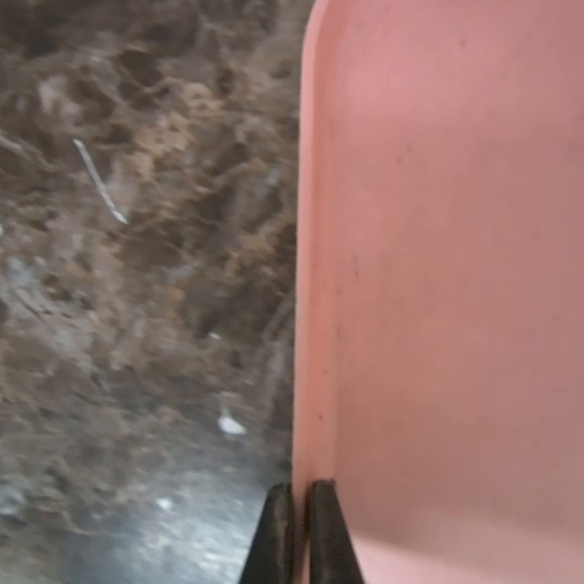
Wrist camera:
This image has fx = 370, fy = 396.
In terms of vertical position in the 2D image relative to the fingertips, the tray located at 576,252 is further up.
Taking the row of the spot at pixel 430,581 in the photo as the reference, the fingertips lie above it.
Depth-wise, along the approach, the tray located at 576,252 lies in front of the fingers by 19 millimeters.
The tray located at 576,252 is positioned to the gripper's right.
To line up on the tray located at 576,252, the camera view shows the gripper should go up.
